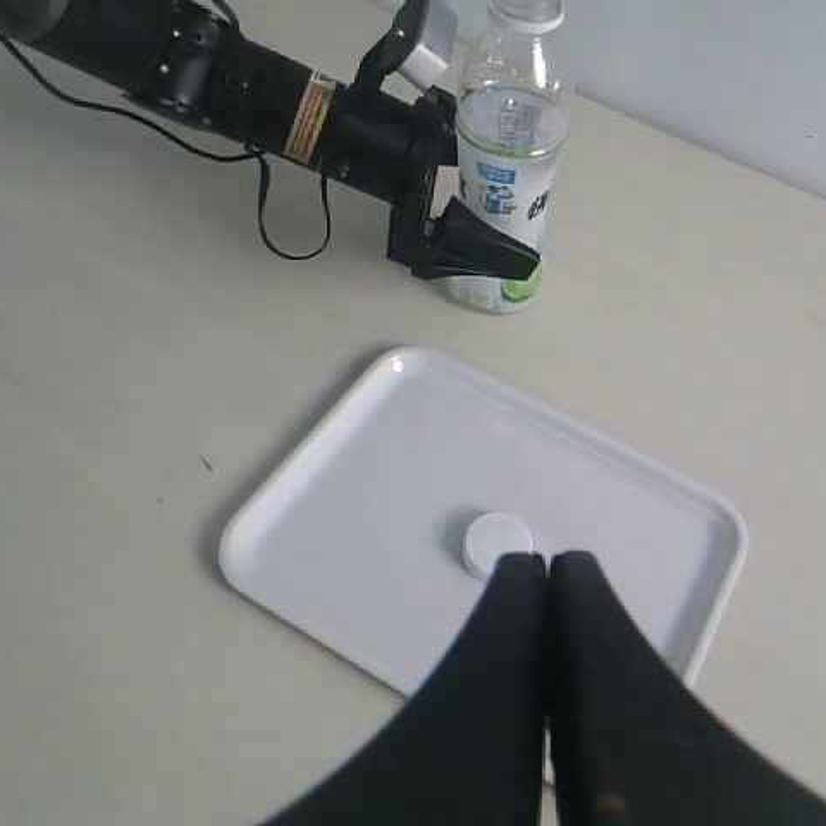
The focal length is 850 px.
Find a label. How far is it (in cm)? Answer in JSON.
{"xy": [319, 95], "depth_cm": 47.4}
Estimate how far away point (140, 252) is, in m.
0.58
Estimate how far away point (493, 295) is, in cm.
55.7
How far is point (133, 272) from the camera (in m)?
0.57
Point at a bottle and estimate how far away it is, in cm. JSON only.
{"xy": [513, 124], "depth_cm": 47.4}
